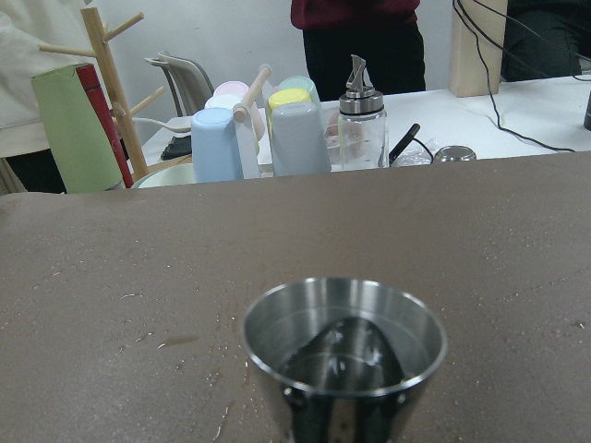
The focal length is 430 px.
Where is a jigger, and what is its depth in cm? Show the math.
Position in the image: (345, 351)
Edge pixels: (252, 360), (441, 360)
Size in pixels = 441 - 252 = 189 px
True size: about 9.2 cm
Depth = focal length * true size / size in pixels = 430 * 9.2 / 189 = 20.9 cm
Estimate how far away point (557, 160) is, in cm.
43.2
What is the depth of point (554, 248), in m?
0.311
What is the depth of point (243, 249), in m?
0.358
